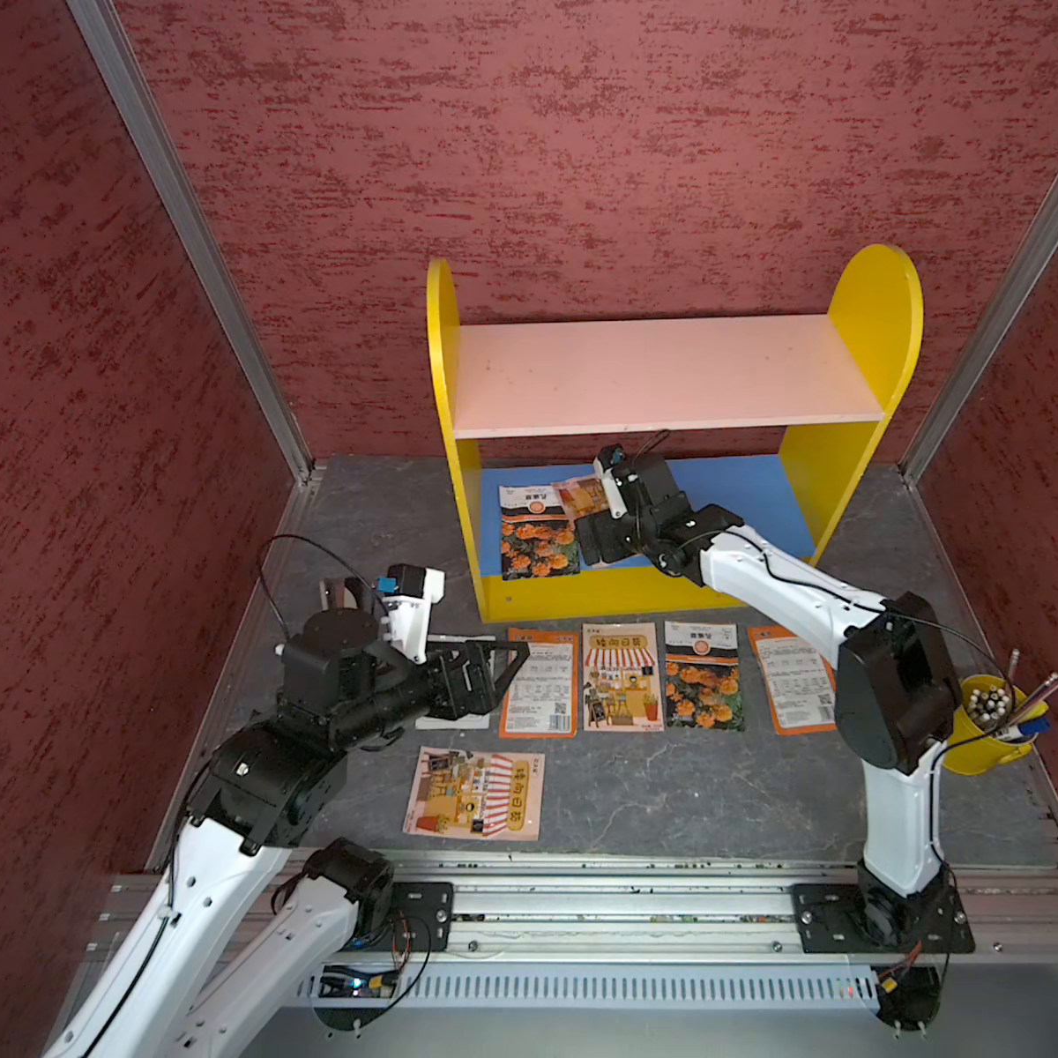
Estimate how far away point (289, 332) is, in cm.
104.9
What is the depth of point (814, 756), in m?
0.887
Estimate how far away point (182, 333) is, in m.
0.904
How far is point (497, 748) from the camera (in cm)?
89.0
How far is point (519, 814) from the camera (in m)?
0.826
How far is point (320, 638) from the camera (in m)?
0.493
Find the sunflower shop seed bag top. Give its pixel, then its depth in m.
(622, 663), 0.966 m
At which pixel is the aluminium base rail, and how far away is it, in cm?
(402, 920), 74.6 cm
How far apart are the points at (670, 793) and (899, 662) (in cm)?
40.0
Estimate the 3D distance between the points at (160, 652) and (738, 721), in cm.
79.9
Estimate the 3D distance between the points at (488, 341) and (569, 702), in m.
0.511
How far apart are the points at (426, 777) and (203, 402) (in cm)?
63.5
